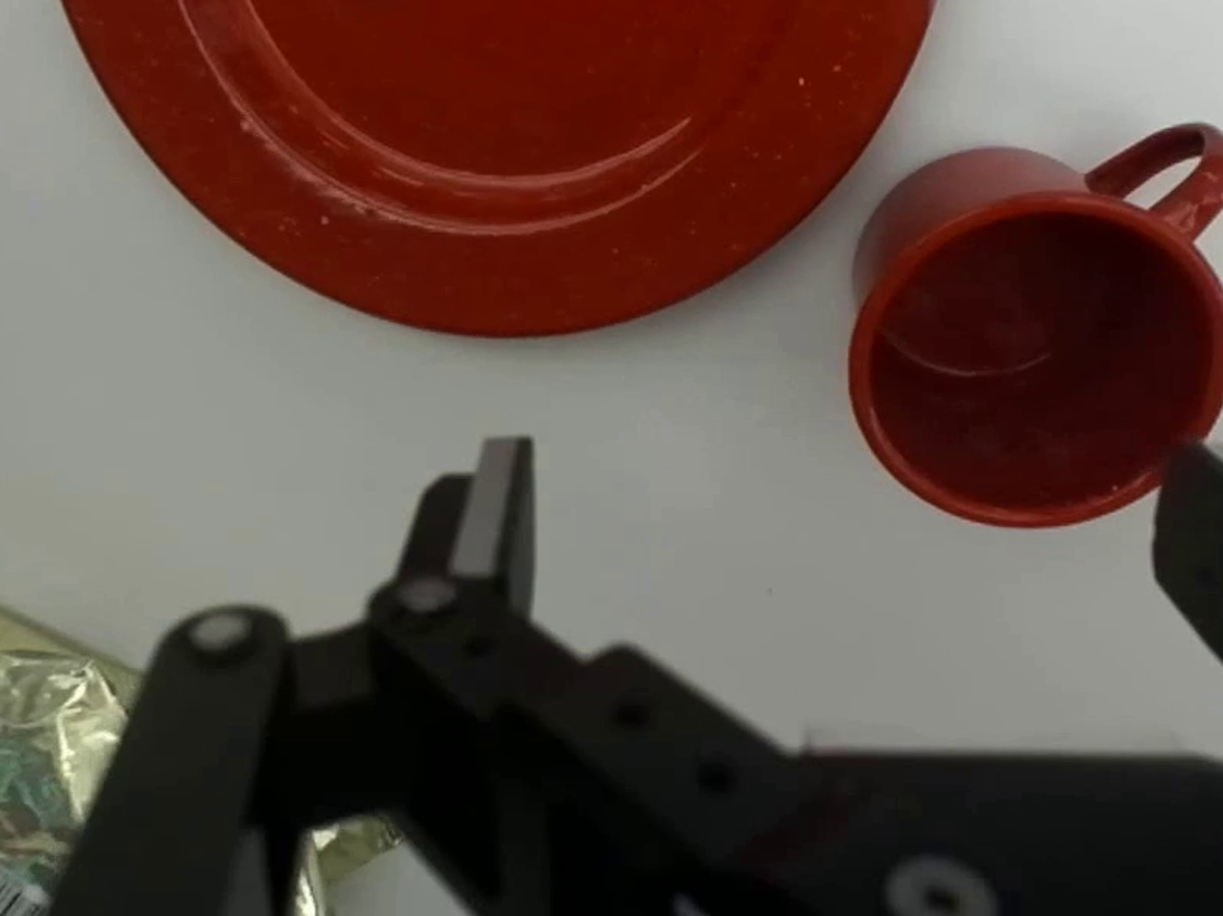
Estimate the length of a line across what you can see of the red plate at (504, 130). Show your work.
Physical size ~ 24.6 cm
Edge pixels: (93, 67), (907, 67)
Size in pixels = 907 - 93 = 814 px
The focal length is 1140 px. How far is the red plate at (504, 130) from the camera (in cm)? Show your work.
Distance = focal length * physical size / size in pixels = 1140 * 24.6 / 814 = 34.5 cm
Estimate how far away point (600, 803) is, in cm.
8.9
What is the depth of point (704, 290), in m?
0.363
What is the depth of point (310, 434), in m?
0.420
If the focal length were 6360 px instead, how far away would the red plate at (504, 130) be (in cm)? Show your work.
Distance = focal length * physical size / size in pixels = 6360 * 24.6 / 814 = 192.2 cm
